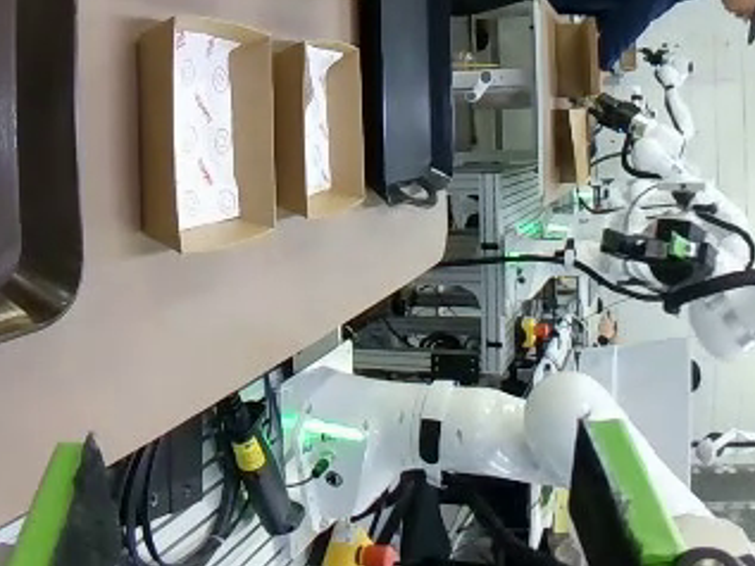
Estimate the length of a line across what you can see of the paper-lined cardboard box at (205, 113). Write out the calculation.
Actual size ≈ 15.6 cm
Edges: (203, 19), (209, 247)
Size in pixels = √((209 − 203)² + (247 − 19)²) = 228 px
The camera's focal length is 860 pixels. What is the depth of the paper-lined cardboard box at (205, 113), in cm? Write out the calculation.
Depth = focal length × actual size / size in pixels = 860 × 15.6 / 228 = 58.8 cm
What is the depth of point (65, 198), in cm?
40.6
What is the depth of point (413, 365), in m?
2.52
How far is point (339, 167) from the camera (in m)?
0.81
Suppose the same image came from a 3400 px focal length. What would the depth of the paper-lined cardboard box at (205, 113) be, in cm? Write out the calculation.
Depth = focal length × actual size / size in pixels = 3400 × 15.6 / 228 = 232.6 cm
